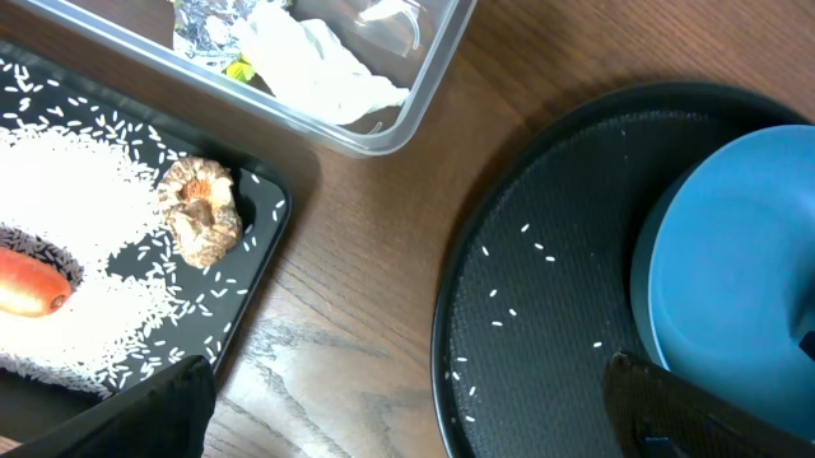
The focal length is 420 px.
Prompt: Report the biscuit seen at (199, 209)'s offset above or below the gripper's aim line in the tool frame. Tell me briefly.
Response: It's 2.3 cm down in the gripper's frame.

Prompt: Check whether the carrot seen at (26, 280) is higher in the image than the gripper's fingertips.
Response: Yes.

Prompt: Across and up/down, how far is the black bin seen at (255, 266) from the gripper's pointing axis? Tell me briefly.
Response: Shift 9.8 cm left and 6.5 cm down.

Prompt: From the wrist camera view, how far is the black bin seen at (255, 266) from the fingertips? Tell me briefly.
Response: Roughly 19.4 cm.

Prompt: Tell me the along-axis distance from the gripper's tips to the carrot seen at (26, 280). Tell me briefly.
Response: About 12.1 cm, forward only.

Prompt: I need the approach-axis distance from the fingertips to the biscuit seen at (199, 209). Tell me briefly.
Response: Around 14.9 cm to go.

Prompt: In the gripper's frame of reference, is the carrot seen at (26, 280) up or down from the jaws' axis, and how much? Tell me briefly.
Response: The gripper should go 5.5 cm down.

